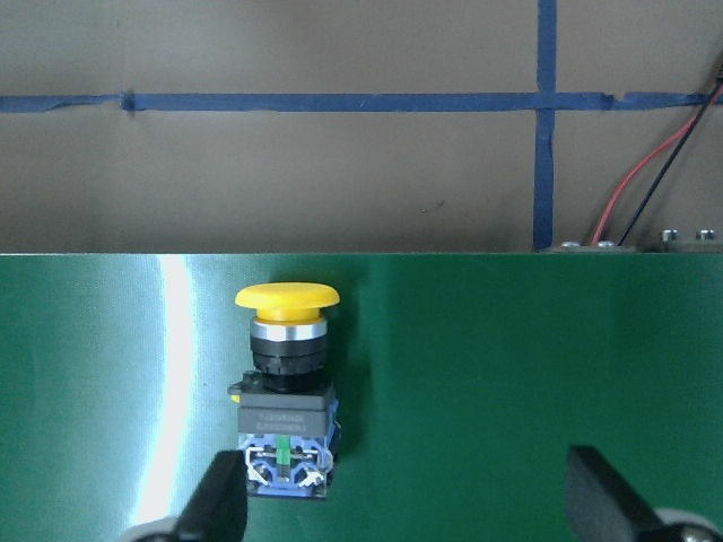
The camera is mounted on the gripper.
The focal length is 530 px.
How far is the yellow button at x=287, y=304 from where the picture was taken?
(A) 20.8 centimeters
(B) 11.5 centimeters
(A) 20.8 centimeters
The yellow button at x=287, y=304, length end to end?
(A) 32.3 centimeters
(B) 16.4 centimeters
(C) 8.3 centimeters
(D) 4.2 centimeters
(D) 4.2 centimeters
